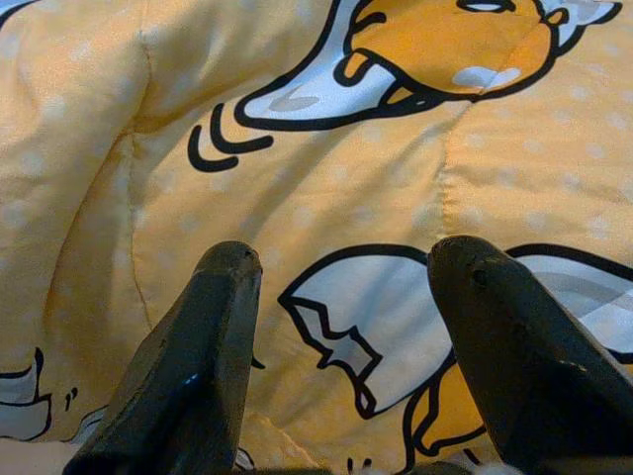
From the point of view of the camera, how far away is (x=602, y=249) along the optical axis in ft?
0.66

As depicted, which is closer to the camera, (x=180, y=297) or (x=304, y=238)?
(x=180, y=297)

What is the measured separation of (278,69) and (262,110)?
3.1cm

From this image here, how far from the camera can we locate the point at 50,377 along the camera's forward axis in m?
0.27

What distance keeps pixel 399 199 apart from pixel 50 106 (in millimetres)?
168

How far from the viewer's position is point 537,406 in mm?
65

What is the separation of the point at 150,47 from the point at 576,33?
10.22 inches

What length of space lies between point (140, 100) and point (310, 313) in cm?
14.4

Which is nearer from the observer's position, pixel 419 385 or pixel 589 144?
pixel 589 144

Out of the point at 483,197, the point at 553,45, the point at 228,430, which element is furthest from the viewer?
the point at 553,45

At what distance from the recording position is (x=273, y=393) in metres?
0.31

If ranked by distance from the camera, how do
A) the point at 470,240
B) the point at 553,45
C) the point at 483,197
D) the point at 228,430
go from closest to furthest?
the point at 228,430
the point at 470,240
the point at 483,197
the point at 553,45

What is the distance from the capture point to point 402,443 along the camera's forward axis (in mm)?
282

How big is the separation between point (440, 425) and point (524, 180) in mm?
163

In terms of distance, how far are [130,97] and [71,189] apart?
0.05 metres

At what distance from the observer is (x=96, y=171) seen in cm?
20.2

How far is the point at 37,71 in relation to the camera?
0.18 metres

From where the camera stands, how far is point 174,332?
66mm

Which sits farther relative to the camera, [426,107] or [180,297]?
[426,107]

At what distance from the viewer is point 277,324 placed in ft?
0.79

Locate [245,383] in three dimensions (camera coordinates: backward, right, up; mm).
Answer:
(-84, -13, -30)

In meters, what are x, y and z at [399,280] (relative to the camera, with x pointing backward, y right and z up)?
(-0.214, 0.048, -0.021)

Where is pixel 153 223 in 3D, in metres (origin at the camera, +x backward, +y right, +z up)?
(-0.213, -0.083, 0.009)
